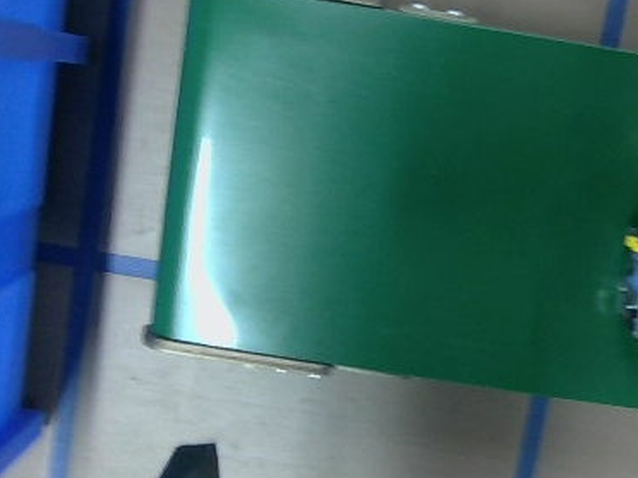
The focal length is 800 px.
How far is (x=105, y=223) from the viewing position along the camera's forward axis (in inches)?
16.27

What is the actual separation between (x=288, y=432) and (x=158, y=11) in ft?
0.733

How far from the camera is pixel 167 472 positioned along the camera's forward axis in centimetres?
14.0

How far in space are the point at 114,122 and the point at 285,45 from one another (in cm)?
12.1

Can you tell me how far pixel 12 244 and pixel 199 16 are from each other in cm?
14.2

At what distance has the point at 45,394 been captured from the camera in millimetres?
433

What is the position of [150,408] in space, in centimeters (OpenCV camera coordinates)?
(-8.6, 8.7, 43.0)

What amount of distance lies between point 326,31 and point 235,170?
68 mm

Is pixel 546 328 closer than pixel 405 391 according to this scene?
Yes

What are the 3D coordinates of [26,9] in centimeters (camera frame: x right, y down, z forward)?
(-12.1, -9.6, 34.0)

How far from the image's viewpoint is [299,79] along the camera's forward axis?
1.064ft

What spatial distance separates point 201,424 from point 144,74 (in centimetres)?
18.1

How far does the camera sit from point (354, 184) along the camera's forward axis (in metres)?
0.331

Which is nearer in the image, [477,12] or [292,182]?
[292,182]

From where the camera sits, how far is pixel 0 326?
0.386 m

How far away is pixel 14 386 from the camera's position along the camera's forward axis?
0.416 metres

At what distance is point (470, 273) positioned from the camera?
0.334m

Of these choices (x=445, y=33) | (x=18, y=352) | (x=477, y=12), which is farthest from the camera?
(x=18, y=352)

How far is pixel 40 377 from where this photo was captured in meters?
0.432

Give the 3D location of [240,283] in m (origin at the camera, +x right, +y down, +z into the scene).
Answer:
(-0.032, 0.018, 0.342)

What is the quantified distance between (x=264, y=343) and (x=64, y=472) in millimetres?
163

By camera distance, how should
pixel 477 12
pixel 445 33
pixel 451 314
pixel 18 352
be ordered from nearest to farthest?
1. pixel 445 33
2. pixel 451 314
3. pixel 477 12
4. pixel 18 352

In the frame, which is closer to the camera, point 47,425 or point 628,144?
point 628,144
